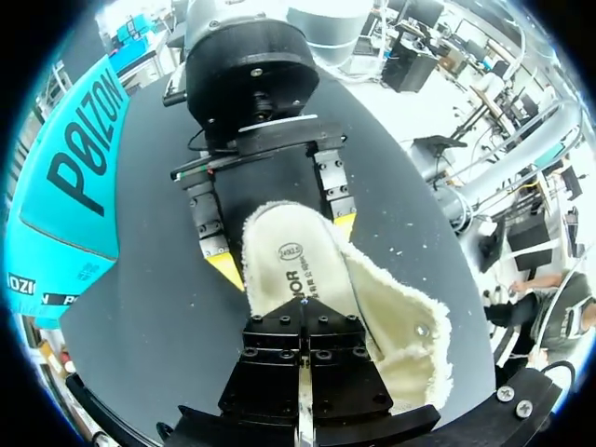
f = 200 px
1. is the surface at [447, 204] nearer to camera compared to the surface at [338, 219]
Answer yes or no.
No.
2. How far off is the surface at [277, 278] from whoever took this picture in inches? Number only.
5.1
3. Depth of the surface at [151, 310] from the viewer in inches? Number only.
5.6
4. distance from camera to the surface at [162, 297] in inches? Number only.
5.9
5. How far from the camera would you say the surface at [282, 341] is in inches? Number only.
2.9
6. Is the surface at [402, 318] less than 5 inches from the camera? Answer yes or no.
Yes.
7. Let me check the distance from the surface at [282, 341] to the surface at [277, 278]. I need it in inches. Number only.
2.3
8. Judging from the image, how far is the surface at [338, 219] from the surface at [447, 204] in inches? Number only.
38.2
